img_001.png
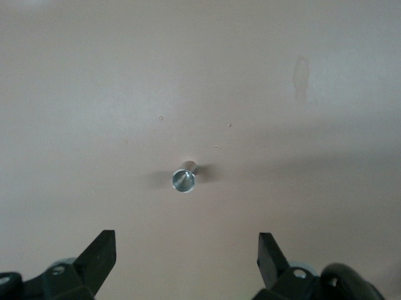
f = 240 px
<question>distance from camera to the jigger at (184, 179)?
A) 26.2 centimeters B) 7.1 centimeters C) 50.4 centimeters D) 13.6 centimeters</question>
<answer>C</answer>
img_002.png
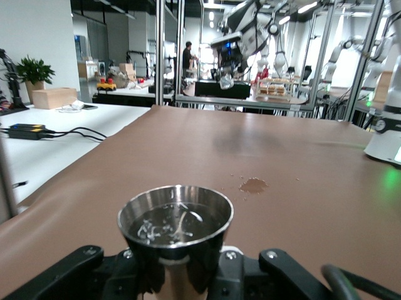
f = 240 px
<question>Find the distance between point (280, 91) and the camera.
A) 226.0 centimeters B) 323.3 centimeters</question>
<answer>A</answer>
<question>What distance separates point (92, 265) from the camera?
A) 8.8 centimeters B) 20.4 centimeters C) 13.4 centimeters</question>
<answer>C</answer>
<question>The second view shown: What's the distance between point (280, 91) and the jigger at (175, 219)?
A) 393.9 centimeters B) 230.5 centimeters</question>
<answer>B</answer>
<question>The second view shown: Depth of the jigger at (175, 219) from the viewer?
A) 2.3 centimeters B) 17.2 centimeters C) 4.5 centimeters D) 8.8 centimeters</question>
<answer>B</answer>
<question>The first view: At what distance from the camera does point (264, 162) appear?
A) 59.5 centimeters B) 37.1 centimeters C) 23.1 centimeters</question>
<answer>A</answer>
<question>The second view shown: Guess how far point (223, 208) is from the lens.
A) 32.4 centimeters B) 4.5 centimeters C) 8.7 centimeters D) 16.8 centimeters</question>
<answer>D</answer>
